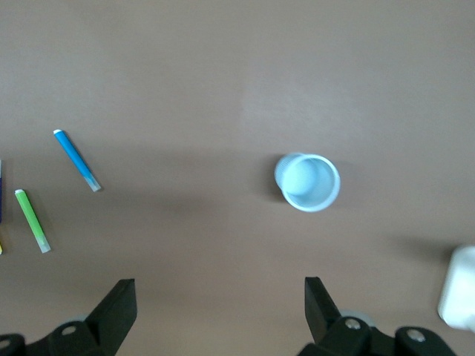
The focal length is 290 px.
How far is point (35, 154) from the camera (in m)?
0.54
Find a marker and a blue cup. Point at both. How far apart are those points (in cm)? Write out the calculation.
Marker: pixel (60, 135), depth ≈ 52.1 cm
Blue cup: pixel (307, 178), depth ≈ 53.2 cm
Offset in the image plane ≈ 46.0 cm
Depth offset = 53.2 - 52.1 = 1.1 cm
Straight-line distance = √(offset in the image plane² + depth offset²) = √(46.0² + 1.1²) = 46.0 cm
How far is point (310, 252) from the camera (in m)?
0.56
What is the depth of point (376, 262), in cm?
56.7
